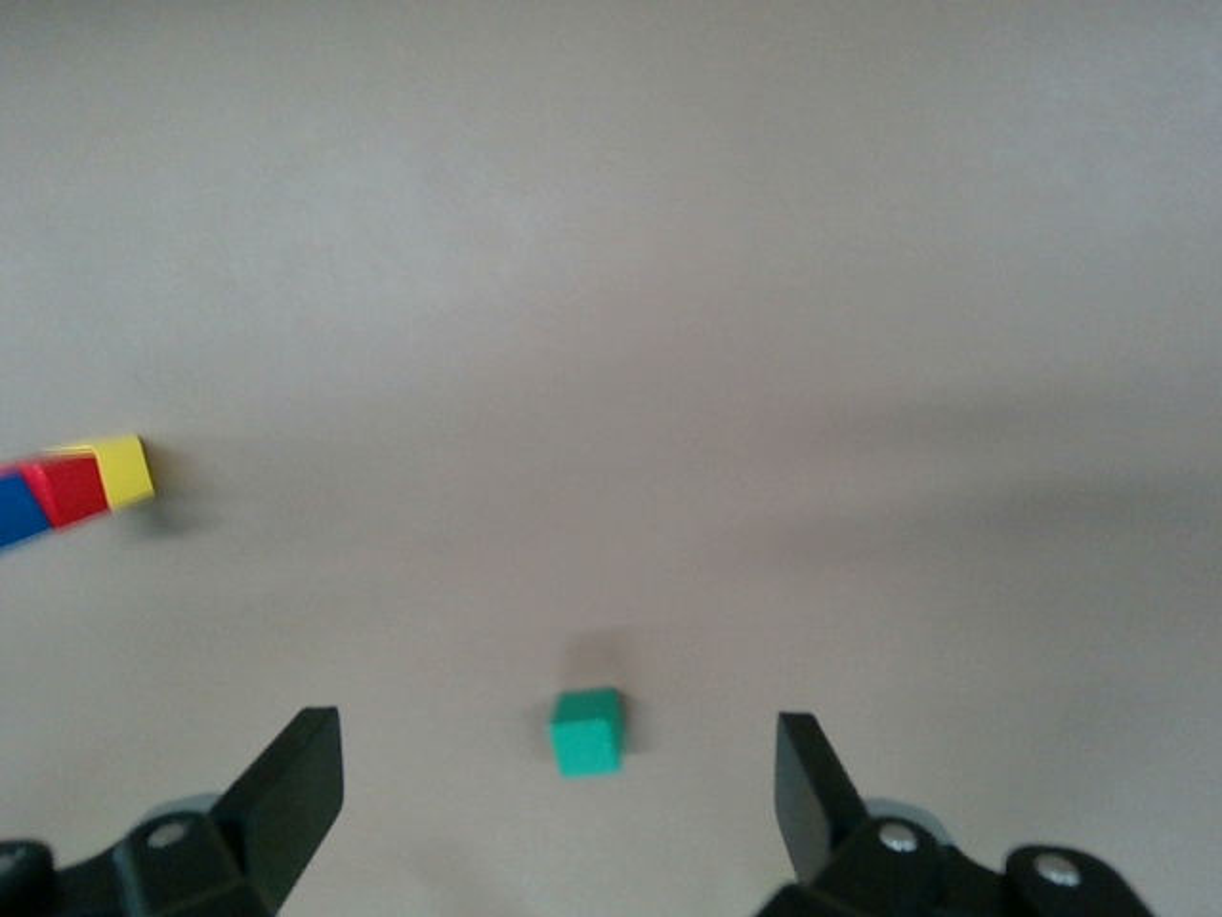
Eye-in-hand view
Q1. In the horizontal range covered by the green cube at (587, 721) and the blue block at (23, 520), is the blue block at (23, 520) at the left or right end?
A1. left

Q2. With x set to the green cube at (587, 721)'s center column, would img[:, :x] contain the red block at (65, 482)'s center?
A2. yes

Q3. Say someone nudges the yellow cube at (121, 453) straight toward the middle of the picture. Would it slide right or left?
A3. right

Q4. To drop the yellow cube at (121, 453) out of the shot soonest, which way should the camera pan, right or left?
A4. right

Q5. For someone standing in front of the camera and facing it, is the red block at (65, 482) to their right or left?
A5. right

Q6. Hit the blue block at (23, 520) from its left side, as seen in the image: would it move toward the picture's middle?
A6. yes

